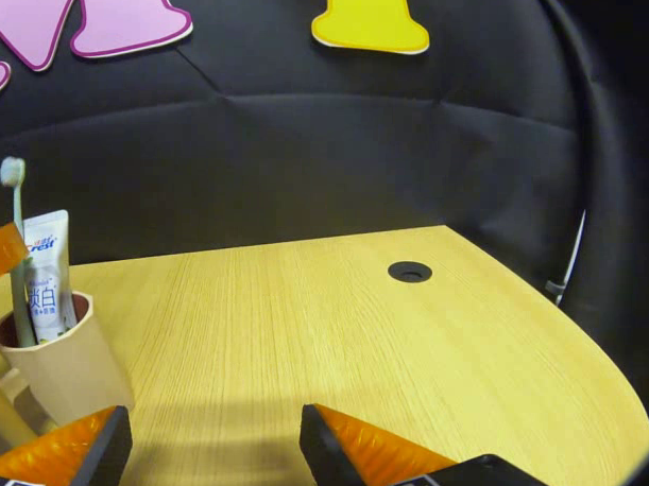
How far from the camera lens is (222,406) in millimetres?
207

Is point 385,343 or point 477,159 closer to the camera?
point 385,343

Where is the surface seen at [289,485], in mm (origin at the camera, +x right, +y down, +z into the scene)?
(-5, 153, 149)

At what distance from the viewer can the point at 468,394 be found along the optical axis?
0.218 m

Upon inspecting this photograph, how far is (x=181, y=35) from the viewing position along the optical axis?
31.2 centimetres

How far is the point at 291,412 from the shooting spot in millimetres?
206

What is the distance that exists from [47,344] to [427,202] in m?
0.521

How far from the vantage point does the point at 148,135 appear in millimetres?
369

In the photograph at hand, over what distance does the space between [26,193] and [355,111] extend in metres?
0.489

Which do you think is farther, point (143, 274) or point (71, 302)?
point (143, 274)

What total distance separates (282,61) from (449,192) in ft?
1.078

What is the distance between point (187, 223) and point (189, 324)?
20.8 cm

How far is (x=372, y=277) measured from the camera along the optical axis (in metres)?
0.398

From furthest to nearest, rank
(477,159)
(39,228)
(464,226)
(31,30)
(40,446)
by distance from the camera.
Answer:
(464,226) > (477,159) > (31,30) > (39,228) > (40,446)

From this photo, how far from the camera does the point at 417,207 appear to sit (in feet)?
1.736

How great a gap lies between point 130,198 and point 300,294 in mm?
279

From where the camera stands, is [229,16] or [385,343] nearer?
[385,343]

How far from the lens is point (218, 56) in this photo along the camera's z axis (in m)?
0.343

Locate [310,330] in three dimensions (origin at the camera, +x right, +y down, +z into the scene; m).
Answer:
(-0.010, 0.088, 0.300)

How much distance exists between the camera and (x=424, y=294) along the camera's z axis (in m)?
0.358

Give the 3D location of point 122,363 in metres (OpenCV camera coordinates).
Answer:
(-0.169, 0.122, 0.243)

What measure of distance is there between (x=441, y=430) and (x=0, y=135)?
607mm

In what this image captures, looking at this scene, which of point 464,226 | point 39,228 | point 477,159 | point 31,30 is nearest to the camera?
point 39,228
